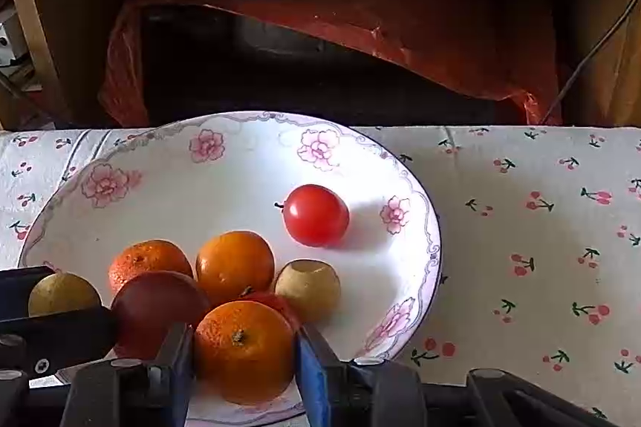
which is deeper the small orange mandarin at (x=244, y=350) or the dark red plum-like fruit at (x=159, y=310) Seen from the camera, of the small orange mandarin at (x=244, y=350) and the dark red plum-like fruit at (x=159, y=310) the further one is the dark red plum-like fruit.
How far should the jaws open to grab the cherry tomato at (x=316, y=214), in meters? In reality, the cherry tomato at (x=316, y=214) is 0.030 m wide.
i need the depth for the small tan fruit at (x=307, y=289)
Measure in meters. The distance between the lens and the small tan fruit at (x=307, y=289) is 0.209 m.
